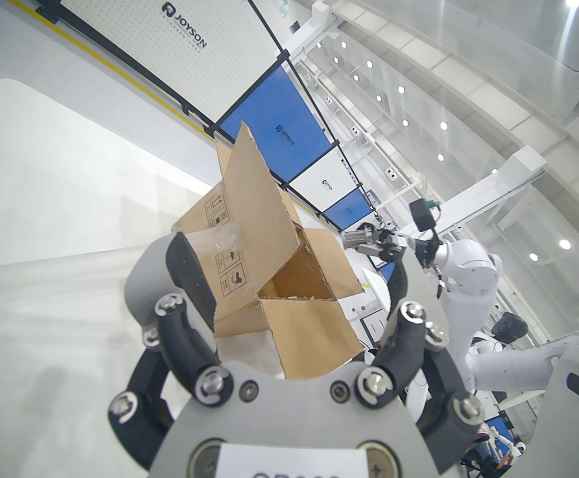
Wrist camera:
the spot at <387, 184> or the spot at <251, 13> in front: The spot at <251, 13>
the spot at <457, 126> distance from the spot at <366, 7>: 15.5 feet
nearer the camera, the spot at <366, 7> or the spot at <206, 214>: The spot at <206, 214>
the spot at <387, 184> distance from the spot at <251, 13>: 19.5 feet
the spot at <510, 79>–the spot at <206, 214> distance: 26.2 feet
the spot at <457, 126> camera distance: 18.8 feet
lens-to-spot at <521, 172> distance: 15.9 feet
